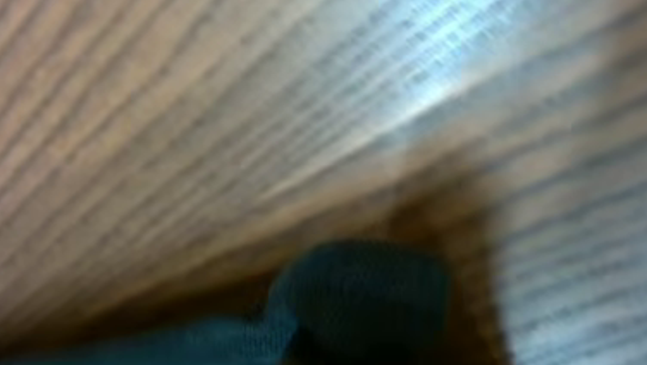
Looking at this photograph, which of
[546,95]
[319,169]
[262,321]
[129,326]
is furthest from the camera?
[129,326]

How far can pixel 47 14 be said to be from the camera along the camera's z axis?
0.169m

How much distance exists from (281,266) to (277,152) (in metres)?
0.035

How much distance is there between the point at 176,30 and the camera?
0.504 ft

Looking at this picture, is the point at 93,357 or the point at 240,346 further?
the point at 93,357

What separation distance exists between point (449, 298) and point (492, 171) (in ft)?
0.124

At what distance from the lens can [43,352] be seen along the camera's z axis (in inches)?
8.89

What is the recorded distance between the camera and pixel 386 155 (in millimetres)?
142

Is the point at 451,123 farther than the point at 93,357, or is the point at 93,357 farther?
the point at 93,357

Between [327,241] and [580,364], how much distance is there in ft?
0.237

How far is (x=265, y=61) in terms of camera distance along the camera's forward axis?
146 mm

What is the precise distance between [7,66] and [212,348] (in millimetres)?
112

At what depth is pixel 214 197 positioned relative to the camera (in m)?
0.168

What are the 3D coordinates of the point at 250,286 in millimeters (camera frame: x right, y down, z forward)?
(-22, 32, 174)

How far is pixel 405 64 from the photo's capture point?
0.435 feet

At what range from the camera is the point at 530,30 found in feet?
0.390

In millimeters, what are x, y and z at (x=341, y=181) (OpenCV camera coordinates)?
(5, 0, 150)

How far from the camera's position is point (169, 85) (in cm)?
16.1

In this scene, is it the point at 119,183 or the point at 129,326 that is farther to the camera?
the point at 129,326

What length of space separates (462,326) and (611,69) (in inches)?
2.99

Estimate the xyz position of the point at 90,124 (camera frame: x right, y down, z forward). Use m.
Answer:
(-0.073, -0.018, 0.177)

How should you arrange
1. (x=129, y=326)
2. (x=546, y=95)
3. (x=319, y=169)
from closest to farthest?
(x=546, y=95) → (x=319, y=169) → (x=129, y=326)
